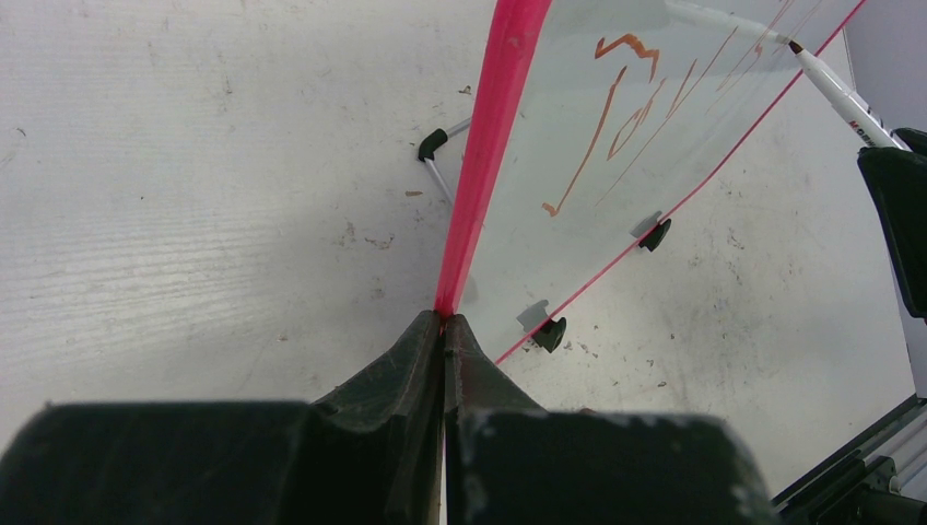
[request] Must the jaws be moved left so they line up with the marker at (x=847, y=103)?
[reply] No
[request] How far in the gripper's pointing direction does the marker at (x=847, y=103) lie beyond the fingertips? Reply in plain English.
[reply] Projected onto the approach axis, the distance from the fingertips to the marker at (x=847, y=103) comes to 0.119 m.
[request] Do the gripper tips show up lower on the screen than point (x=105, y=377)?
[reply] No.
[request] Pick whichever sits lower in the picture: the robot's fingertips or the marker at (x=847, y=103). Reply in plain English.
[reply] The robot's fingertips are lower in the picture.
